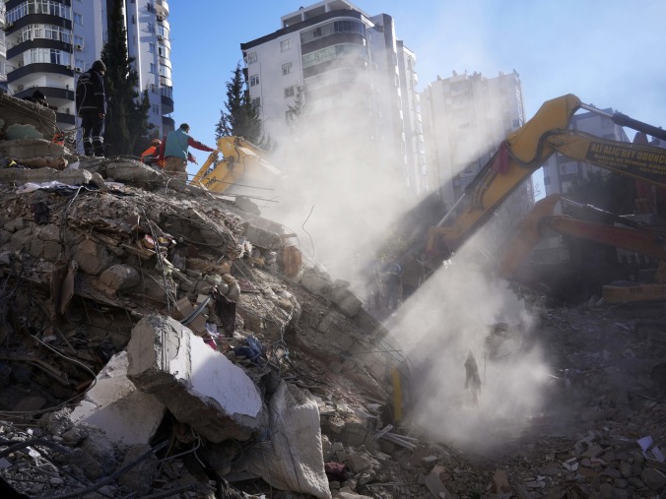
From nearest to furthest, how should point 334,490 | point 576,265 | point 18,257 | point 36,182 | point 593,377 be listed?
point 334,490 → point 18,257 → point 36,182 → point 593,377 → point 576,265

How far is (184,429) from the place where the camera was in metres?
4.07

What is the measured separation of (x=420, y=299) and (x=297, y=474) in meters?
7.27

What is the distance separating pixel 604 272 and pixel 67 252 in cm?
1343

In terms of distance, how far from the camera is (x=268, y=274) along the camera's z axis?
751 centimetres

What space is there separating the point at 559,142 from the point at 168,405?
761 cm

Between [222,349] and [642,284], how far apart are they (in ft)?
34.2

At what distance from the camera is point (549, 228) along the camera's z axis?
38.7ft

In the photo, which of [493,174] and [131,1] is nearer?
[493,174]

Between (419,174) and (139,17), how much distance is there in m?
25.0

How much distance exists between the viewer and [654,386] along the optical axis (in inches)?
306

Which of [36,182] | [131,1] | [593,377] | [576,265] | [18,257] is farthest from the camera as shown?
[131,1]

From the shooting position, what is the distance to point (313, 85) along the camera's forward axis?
38340 millimetres

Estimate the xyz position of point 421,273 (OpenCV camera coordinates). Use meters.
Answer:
(1.73, 0.46, 11.05)

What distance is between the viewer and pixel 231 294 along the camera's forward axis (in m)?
6.02

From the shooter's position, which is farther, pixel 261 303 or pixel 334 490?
pixel 261 303

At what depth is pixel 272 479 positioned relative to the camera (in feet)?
14.0

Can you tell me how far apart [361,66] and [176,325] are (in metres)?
36.0

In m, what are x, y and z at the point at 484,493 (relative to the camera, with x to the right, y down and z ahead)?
(1.40, 2.26, 5.22)

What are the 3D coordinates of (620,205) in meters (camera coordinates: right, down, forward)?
(13.73, -2.12, 26.94)

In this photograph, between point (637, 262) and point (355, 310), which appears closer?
point (355, 310)

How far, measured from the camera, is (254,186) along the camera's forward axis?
444 inches

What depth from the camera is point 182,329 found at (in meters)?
4.31
